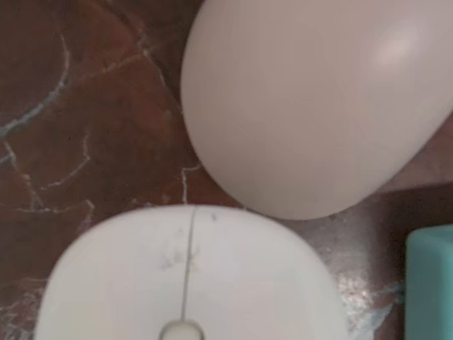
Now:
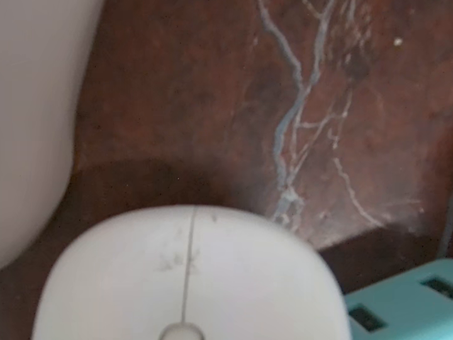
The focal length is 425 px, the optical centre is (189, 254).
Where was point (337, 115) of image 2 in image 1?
out of view
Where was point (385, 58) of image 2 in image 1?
out of view
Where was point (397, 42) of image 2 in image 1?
out of view
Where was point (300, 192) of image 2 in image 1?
out of view
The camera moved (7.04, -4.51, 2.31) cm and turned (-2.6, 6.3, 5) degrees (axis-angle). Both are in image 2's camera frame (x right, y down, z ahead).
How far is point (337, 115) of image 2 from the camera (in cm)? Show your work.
In image 1: out of view, so can't triangulate
Estimated depth ≈ 9.1 cm
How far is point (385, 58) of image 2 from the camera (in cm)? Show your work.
In image 1: out of view, so can't triangulate
Estimated depth ≈ 8.9 cm
